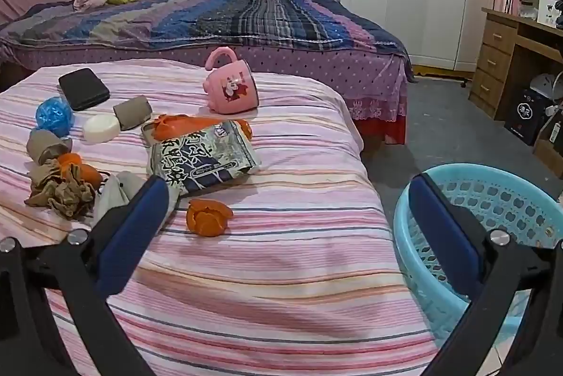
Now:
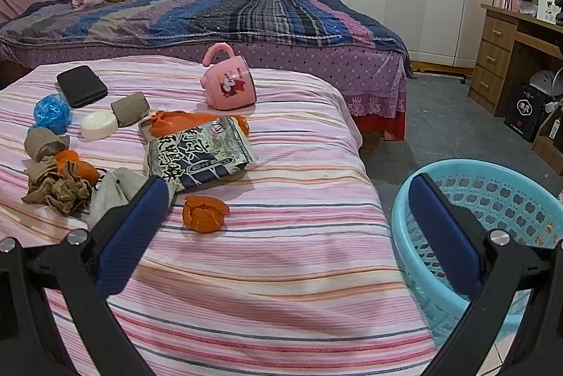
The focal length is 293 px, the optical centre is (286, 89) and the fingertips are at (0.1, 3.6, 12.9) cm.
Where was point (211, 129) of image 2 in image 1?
[214, 133]
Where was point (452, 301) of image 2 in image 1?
[454, 303]
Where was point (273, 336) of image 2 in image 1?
[276, 339]
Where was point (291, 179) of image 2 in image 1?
[294, 183]
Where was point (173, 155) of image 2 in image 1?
[176, 158]
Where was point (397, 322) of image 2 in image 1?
[399, 324]
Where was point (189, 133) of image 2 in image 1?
[192, 137]
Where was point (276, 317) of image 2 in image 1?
[280, 320]
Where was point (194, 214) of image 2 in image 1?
[198, 218]
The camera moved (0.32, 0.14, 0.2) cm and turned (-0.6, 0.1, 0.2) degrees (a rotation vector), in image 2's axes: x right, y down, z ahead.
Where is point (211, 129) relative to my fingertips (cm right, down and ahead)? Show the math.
Same point in image 1: (214, 133)
Lens distortion: small
Corrected for the turn = (214, 133) rotated by (0.6, -0.1, -0.2) degrees = (214, 130)
Shift in x = 214 - 211 = 3 px, too small to triangulate
Depth by eye: about 33.7 cm
Right of the camera: about -8.9 cm
Down from the camera: about 4.7 cm
From the fingertips = (right, down, depth) - fingertips = (-8.9, 4.7, 33.7) - (0.1, 3.6, 12.9) = (-9.0, 1.1, 20.8) cm
Would the fingertips close on that exact spot? no
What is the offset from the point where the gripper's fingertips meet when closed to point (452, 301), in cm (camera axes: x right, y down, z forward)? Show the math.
Same point in image 1: (454, 303)
Lens distortion: too large to triangulate
Depth by eye: about 14.7 cm
Right of the camera: about 12.3 cm
Down from the camera: about 15.6 cm
From the fingertips = (right, down, depth) - fingertips = (12.3, 15.6, 14.7) - (0.1, 3.6, 12.9) = (12.2, 12.0, 1.8) cm
Would the fingertips close on that exact spot? no
